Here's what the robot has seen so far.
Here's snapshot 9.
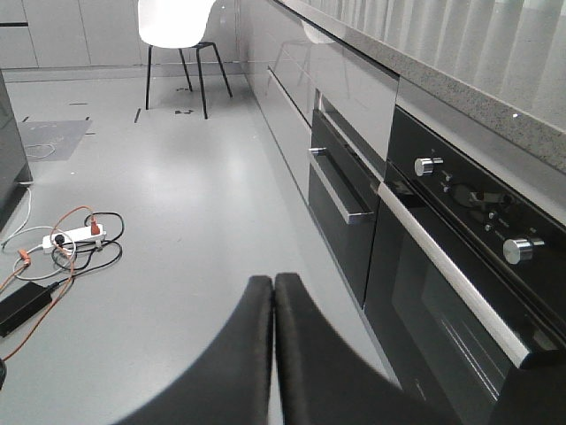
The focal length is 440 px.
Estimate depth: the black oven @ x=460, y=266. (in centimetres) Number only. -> 66
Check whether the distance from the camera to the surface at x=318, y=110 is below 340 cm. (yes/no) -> Yes.
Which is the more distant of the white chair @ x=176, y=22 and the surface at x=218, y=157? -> white chair @ x=176, y=22
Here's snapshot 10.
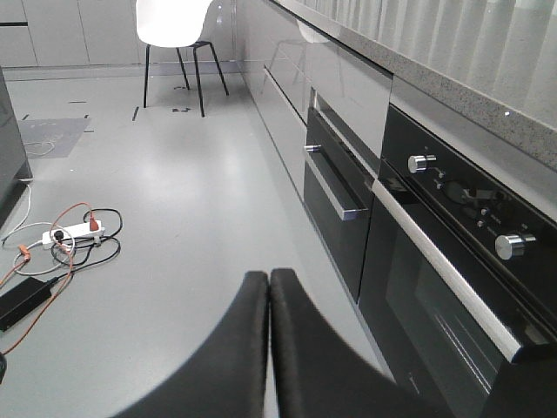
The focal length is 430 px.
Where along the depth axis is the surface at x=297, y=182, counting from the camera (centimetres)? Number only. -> 187
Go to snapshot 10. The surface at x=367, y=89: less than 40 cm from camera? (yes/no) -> No.
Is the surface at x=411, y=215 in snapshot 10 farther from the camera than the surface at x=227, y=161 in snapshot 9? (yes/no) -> No.
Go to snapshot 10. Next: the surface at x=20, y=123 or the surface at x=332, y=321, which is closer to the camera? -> surface at x=332, y=321
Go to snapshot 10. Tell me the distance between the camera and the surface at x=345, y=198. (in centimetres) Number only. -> 120
